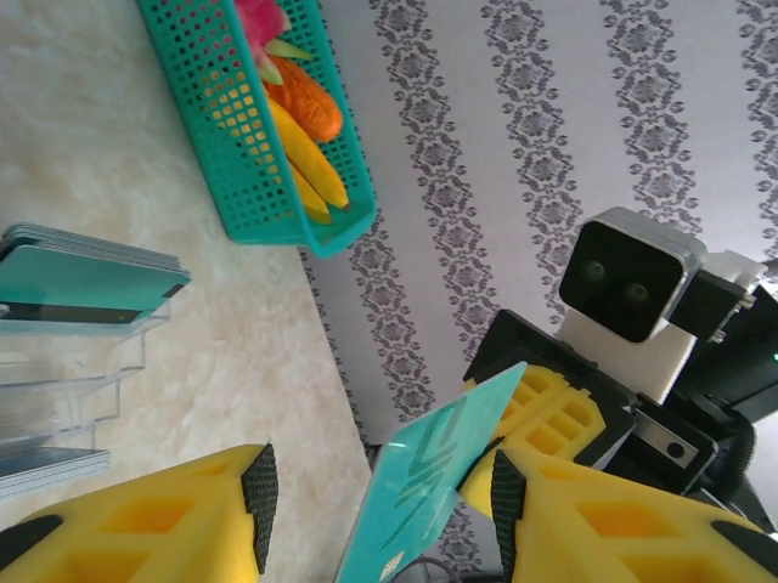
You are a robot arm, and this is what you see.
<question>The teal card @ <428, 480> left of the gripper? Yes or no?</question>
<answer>no</answer>
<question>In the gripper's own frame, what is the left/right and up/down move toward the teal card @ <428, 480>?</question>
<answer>12 mm to the right / 29 mm down</answer>
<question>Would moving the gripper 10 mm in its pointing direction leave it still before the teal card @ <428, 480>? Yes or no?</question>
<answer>yes</answer>
